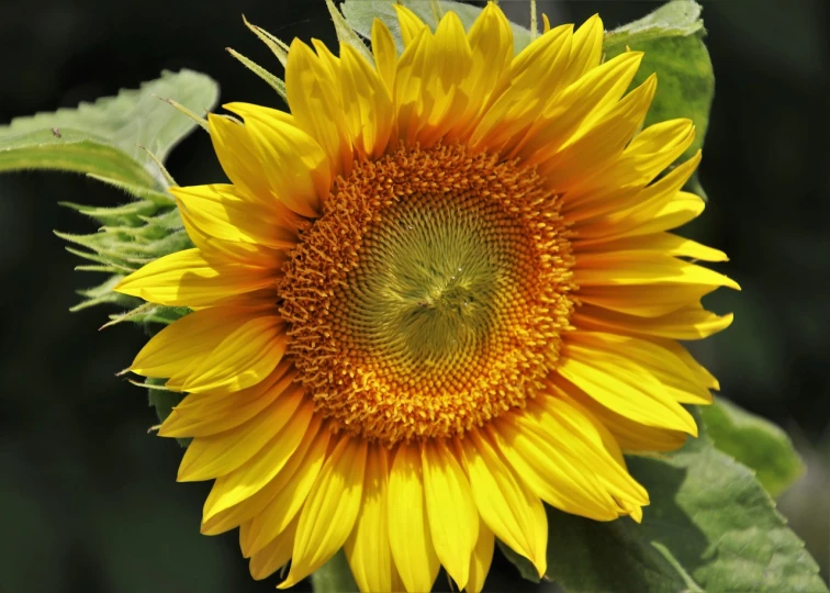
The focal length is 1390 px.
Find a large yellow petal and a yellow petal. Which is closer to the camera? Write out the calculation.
Large yellow petal: at (642, 270), depth ≈ 40.9 cm
Yellow petal: at (194, 280), depth ≈ 36.7 cm
Compare the depths: 36.7 < 40.9
Closer to the camera: yellow petal
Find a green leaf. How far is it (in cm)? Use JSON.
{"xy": [684, 535], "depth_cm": 42.8}
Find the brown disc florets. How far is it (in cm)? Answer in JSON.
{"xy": [428, 294], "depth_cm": 41.0}
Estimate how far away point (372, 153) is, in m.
0.392
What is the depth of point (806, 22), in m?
0.543
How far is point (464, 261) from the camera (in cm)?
41.7
